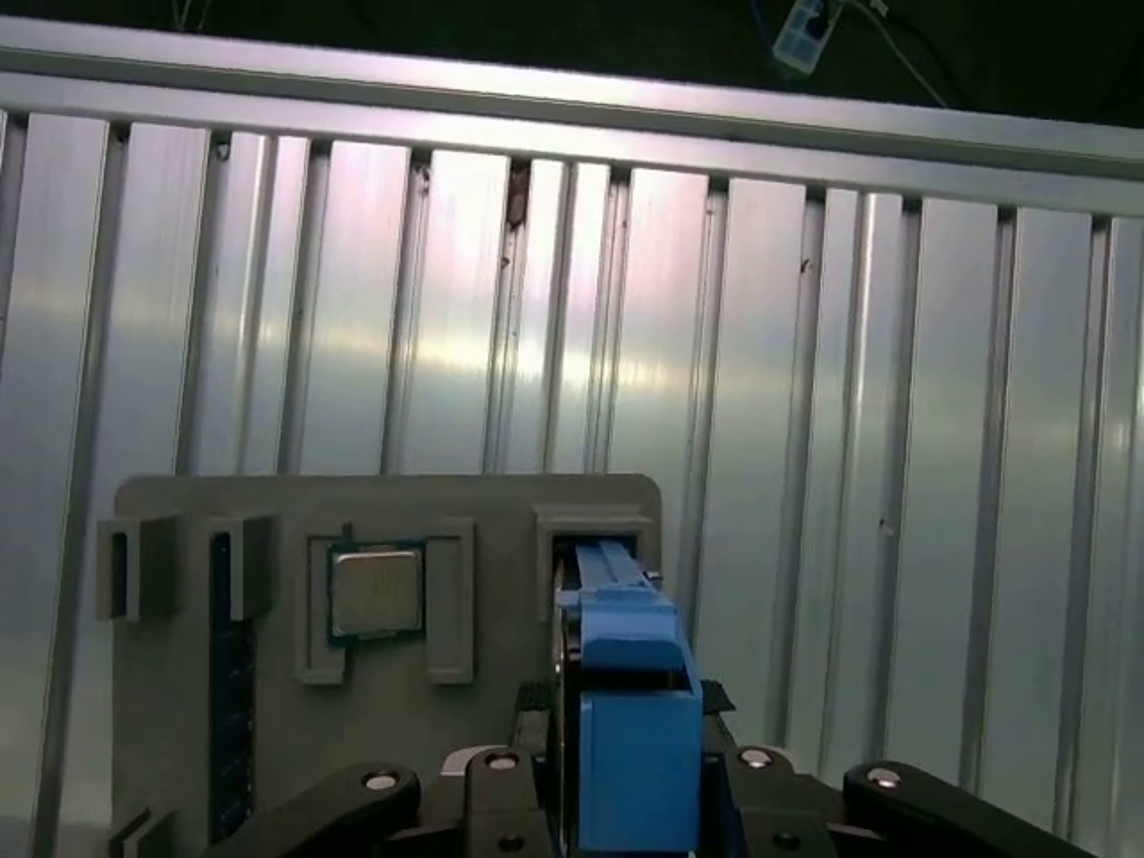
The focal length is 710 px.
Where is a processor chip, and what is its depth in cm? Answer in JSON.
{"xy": [378, 592], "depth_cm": 25.8}
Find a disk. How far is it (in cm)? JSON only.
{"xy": [617, 610], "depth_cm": 13.1}
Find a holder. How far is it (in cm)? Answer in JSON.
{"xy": [199, 519], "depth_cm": 26.4}
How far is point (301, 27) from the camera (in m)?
1.120
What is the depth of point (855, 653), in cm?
28.2
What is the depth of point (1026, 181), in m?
0.287
